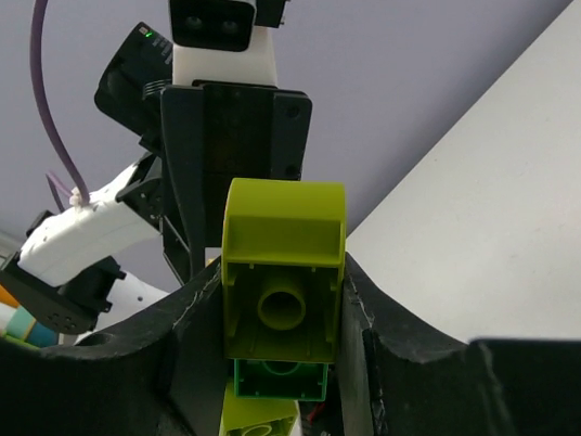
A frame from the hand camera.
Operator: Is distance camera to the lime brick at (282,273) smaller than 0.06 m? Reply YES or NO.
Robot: NO.
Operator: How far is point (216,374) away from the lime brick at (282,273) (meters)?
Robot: 0.032 m.
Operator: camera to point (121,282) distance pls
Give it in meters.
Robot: 0.528 m.
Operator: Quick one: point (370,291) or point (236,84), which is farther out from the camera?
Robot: Point (236,84).
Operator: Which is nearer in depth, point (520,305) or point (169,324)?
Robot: Point (169,324).
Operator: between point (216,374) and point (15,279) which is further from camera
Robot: Point (15,279).
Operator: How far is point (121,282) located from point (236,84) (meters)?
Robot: 0.378 m.
